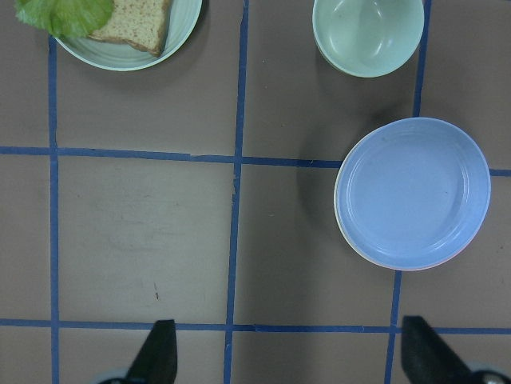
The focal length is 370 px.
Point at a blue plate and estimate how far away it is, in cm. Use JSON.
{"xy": [412, 192], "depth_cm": 51.8}
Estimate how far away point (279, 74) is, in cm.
49.8
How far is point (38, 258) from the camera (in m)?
0.51
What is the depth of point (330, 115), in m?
0.51
